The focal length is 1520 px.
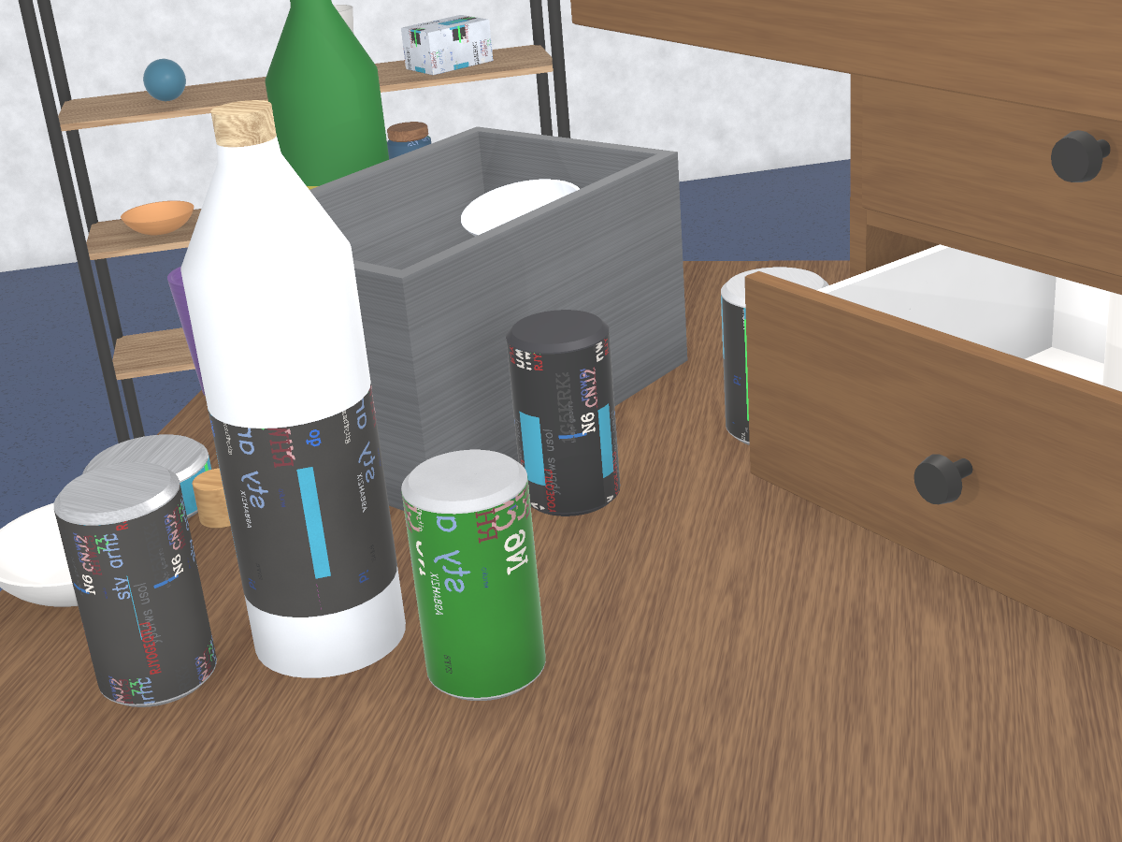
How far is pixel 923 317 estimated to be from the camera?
1.04 m

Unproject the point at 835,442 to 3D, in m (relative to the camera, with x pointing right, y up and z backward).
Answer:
(0.165, -0.013, -0.918)

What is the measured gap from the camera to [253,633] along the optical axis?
0.87 metres

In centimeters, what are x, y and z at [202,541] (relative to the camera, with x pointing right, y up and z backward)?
(-23.7, -7.9, -100.6)

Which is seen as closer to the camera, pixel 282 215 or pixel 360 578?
pixel 282 215

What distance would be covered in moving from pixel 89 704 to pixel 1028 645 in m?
0.52

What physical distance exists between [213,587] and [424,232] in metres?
0.38

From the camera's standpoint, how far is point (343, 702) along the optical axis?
0.83m

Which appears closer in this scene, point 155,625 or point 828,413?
point 155,625

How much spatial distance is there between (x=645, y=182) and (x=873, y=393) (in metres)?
0.31

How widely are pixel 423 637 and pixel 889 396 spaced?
11.64 inches

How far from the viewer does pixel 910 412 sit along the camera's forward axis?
85.8 cm

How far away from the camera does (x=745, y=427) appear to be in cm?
106.0

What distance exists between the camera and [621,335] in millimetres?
1133

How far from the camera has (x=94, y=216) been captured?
7.285ft

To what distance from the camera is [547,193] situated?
1.18 m

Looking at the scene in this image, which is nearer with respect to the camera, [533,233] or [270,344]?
[270,344]
